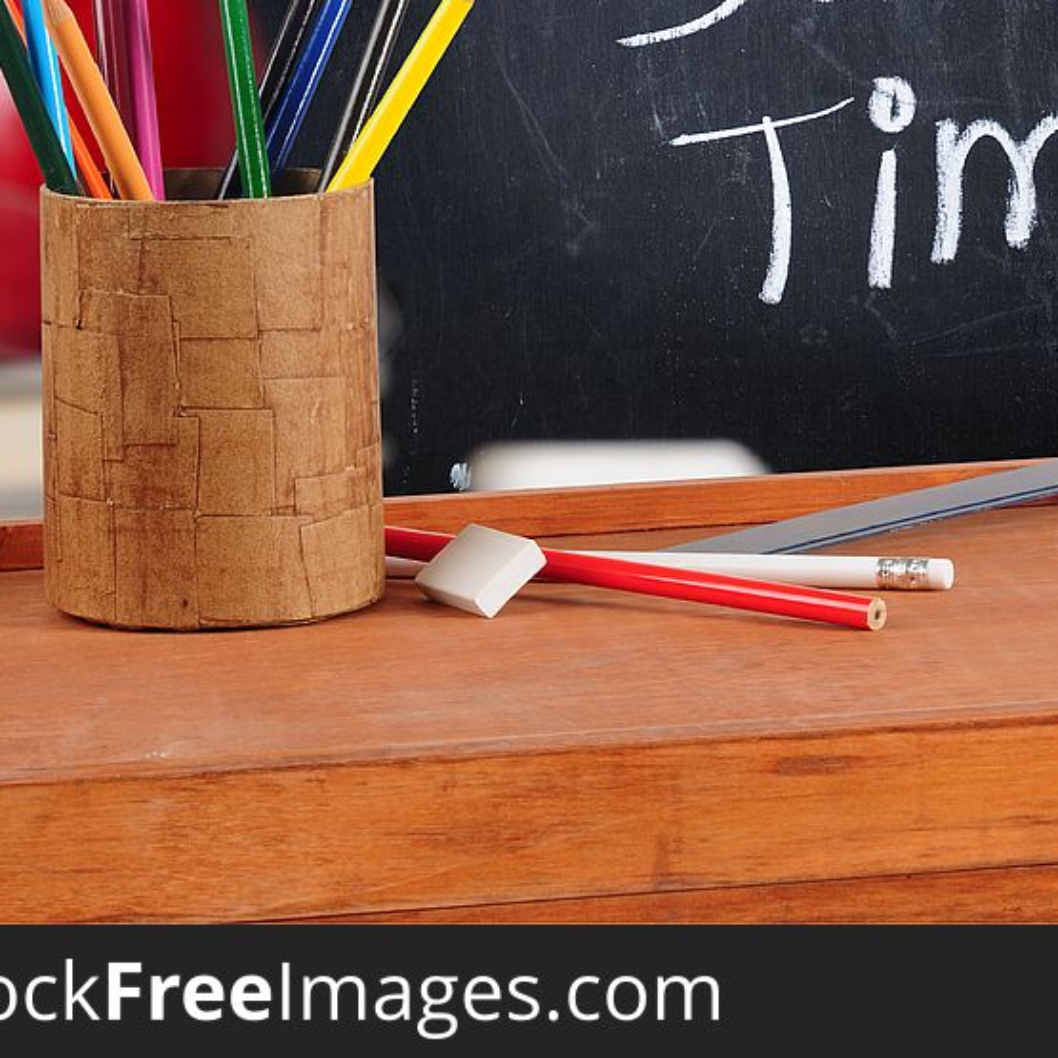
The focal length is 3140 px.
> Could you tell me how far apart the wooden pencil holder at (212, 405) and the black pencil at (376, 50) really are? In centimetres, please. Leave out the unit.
9.9
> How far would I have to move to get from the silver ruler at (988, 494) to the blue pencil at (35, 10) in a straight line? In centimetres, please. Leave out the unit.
29.6
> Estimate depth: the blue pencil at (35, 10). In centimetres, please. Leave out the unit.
77.2
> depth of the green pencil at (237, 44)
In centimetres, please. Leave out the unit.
76.7
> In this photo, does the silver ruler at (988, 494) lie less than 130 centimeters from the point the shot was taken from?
yep
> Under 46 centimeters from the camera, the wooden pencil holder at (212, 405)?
nope
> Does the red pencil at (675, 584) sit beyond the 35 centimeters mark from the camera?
yep
